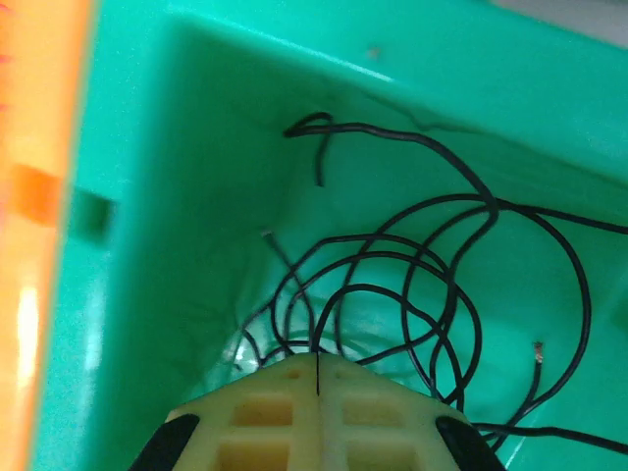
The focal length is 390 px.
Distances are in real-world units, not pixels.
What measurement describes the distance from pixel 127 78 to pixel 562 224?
111 millimetres

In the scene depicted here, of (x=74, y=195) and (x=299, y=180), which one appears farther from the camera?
(x=299, y=180)

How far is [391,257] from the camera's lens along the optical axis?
0.117 m

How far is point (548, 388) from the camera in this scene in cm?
11.7

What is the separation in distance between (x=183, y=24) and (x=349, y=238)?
0.081 m

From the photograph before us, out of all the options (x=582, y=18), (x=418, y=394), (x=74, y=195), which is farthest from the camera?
(x=582, y=18)

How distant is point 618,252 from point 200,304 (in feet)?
0.364

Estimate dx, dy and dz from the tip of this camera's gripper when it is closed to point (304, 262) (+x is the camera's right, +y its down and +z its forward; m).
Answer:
(-0.004, -0.025, 0.029)

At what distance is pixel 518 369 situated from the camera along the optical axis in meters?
0.118

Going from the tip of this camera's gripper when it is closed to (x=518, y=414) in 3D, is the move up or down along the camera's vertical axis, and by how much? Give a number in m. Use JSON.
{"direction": "down", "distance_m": 0.023}

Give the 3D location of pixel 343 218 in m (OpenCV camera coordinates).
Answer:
(0.010, -0.005, 0.118)

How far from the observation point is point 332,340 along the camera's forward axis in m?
0.127

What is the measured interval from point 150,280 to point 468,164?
0.287ft

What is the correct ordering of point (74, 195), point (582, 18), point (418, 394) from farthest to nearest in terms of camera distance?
point (582, 18) → point (418, 394) → point (74, 195)

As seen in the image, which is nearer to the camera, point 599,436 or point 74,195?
point 74,195

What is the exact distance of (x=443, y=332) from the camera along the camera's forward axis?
0.392 feet

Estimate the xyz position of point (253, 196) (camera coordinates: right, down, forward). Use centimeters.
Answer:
(-1.3, -0.9, 8.9)

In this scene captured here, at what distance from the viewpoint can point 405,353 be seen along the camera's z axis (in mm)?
124

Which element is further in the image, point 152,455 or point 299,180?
point 299,180

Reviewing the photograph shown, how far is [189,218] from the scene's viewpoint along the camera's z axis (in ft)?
0.212

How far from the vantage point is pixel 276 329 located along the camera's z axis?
0.129 m

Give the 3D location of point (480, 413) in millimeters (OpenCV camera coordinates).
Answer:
(54, 57, 123)

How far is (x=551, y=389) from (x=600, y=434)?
0.050 ft

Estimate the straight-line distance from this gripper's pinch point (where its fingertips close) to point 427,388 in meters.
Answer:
0.051

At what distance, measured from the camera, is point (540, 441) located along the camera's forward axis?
0.121m

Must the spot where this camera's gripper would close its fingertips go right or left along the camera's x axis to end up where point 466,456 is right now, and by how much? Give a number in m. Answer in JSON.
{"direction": "right", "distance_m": 0.020}

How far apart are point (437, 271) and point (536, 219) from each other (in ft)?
0.100
